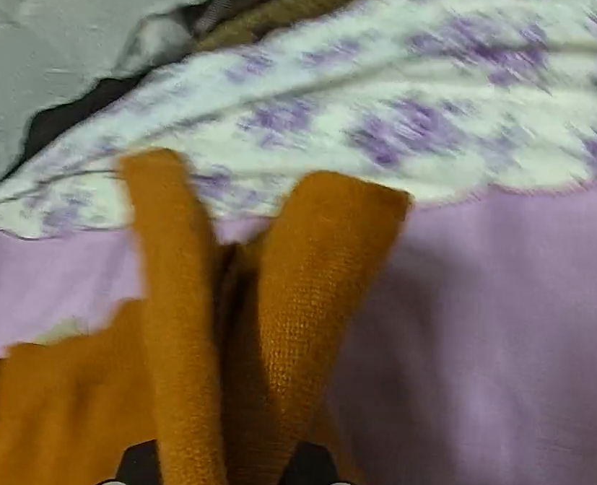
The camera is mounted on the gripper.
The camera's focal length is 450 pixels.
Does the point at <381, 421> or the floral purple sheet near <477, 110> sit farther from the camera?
Probably the floral purple sheet near <477, 110>.

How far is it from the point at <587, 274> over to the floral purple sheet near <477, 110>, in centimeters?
It's about 12.0 centimeters.

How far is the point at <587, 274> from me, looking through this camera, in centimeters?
Roughly 15.4 centimeters.

